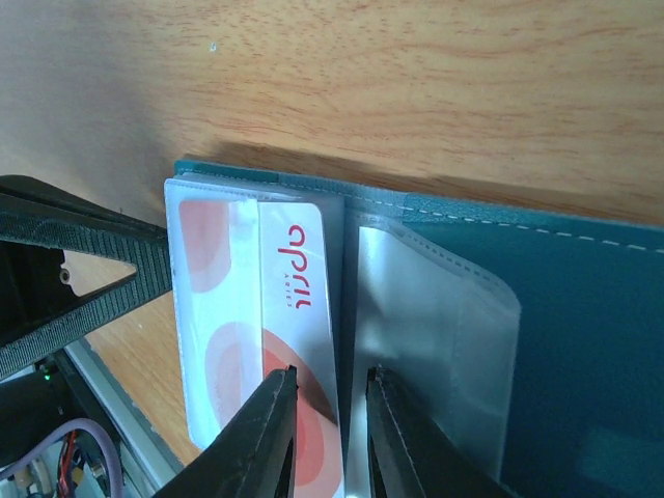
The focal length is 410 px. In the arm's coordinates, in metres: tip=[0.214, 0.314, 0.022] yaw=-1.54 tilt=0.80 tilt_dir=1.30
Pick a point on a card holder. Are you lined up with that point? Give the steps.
Card holder: pixel (584, 277)
Going straight down, the gripper lands at: (331, 390)
Gap right in the image ≈ 0.045 m
Gap up in the image ≈ 0.035 m
Image right, in the arm's axes = (cos(yaw), sin(yaw)) = (cos(-1.54), sin(-1.54)) = (0.031, -1.000)
Image up, in the arm's axes = (-sin(yaw), cos(yaw)) = (1.000, 0.031)
Move = gap right · image right + gap up · image up = 0.045 · (0.031, -1.000) + 0.035 · (1.000, 0.031) = (0.036, -0.044) m
Target = tip + move = (0.214, 0.314) + (0.036, -0.044) = (0.250, 0.270) m
Distance to move = √(0.036² + (-0.044)²) = 0.057 m
Lined up (within 0.02 m)? 0.057 ≥ 0.02, so no
